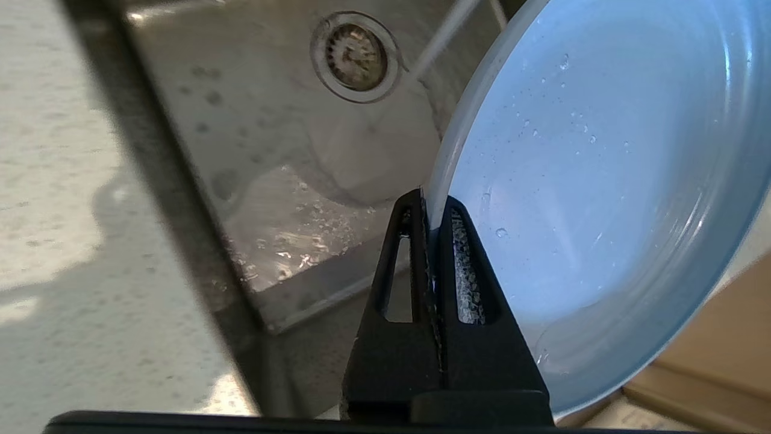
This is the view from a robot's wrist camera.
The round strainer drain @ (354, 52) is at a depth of 50cm.
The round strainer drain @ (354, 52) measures 12cm across.
